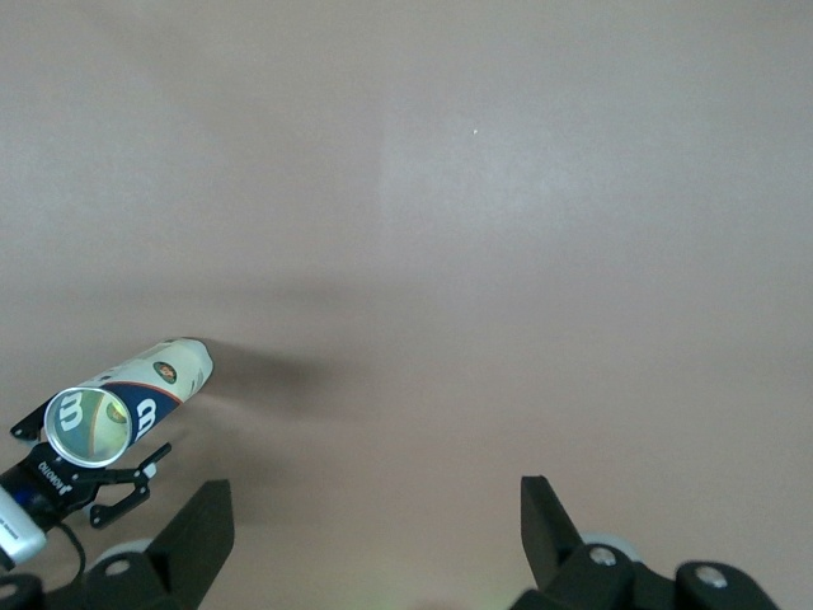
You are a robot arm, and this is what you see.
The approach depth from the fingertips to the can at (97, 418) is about 31.2 cm.
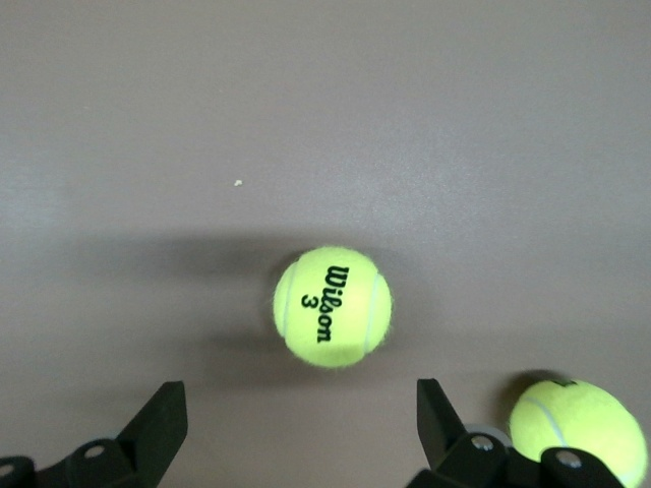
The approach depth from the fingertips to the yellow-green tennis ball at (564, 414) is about 5.6 cm.
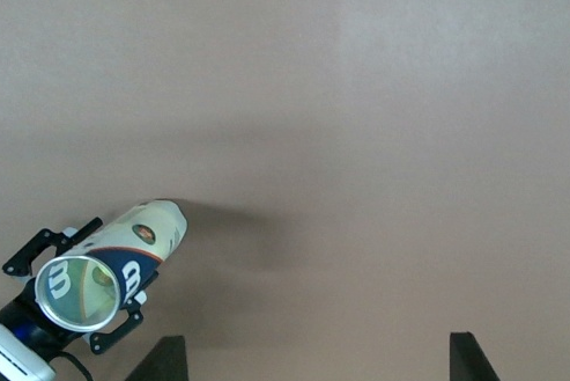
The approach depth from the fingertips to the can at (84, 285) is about 29.0 cm.
